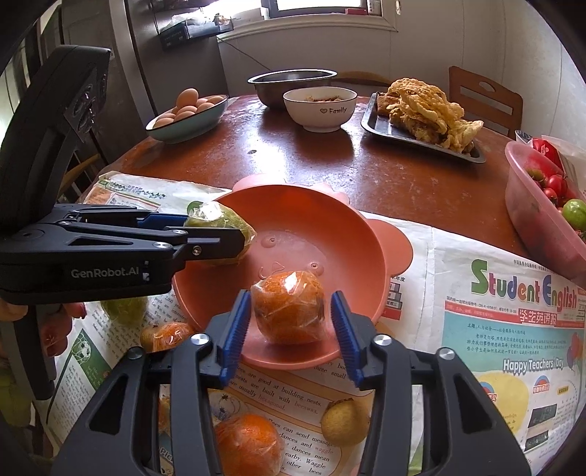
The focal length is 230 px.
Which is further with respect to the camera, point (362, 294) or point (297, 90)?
point (297, 90)

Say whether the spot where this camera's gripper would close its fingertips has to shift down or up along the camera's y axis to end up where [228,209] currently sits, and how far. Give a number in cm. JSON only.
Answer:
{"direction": "up", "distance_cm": 5.9}

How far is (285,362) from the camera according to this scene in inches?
3.98

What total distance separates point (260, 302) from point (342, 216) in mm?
92

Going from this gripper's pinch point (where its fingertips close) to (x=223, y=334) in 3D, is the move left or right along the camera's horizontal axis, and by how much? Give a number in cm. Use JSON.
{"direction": "left", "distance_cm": 2.8}

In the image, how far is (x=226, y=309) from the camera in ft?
0.473

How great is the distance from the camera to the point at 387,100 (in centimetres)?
35.2

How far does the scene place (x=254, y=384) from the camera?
0.379 feet

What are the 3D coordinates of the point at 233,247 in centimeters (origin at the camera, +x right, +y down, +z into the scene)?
(-3.5, 0.4, 13.6)

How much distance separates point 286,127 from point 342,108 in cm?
11.0

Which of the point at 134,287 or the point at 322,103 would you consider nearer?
the point at 134,287

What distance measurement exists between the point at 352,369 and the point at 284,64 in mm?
1261

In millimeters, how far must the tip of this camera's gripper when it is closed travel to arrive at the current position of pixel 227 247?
52

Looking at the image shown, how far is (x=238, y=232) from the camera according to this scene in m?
0.136

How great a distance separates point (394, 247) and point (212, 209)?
0.409 ft

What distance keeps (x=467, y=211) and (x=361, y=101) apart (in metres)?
0.385

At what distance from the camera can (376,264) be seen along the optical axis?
0.445 feet

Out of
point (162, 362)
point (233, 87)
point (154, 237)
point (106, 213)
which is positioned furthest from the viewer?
point (233, 87)

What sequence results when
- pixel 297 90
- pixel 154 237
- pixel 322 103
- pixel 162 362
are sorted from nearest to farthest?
1. pixel 162 362
2. pixel 154 237
3. pixel 322 103
4. pixel 297 90

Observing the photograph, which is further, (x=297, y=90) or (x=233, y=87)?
(x=233, y=87)

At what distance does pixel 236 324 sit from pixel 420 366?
0.076m

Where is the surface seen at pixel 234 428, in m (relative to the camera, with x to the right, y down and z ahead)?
(-0.025, 0.084, 0.073)

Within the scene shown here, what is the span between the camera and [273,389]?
0.370 feet

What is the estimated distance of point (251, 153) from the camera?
293mm

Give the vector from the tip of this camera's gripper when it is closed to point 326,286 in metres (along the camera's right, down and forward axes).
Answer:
(0.023, -0.006, 0.021)

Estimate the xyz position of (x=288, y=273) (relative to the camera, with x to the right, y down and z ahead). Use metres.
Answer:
(-0.001, 0.017, 0.120)

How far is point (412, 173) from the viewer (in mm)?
234
